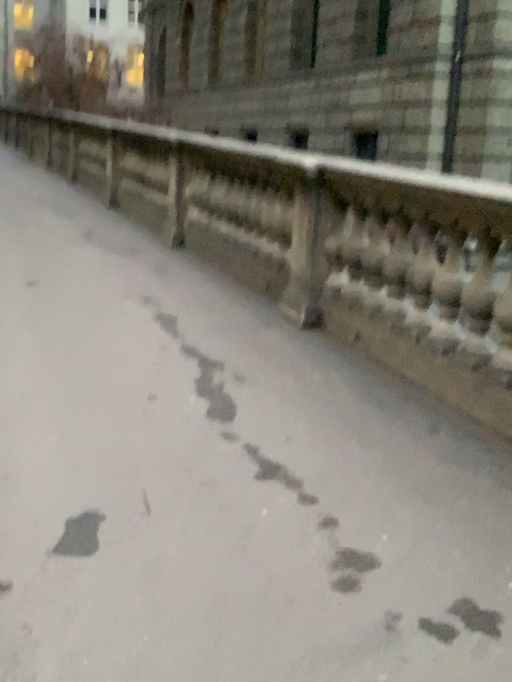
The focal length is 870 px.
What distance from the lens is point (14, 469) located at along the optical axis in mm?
3444

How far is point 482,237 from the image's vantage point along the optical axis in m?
4.15

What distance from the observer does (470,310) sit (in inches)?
166

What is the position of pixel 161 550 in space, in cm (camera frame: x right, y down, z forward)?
(-32, 71, 294)

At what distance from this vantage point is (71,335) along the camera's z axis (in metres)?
4.83

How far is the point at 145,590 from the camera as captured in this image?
8.86 feet

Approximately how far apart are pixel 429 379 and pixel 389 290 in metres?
0.67

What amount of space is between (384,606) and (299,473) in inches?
36.8

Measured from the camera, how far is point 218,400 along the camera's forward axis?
419 cm

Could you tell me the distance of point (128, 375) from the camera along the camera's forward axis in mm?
4376

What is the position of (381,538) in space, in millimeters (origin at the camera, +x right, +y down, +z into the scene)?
(431, 682, 3061)

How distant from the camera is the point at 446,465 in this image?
3.64 m

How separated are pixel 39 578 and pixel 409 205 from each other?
2.97 m

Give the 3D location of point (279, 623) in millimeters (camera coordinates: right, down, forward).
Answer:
(66, 821, 2564)

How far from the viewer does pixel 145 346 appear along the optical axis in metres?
4.74
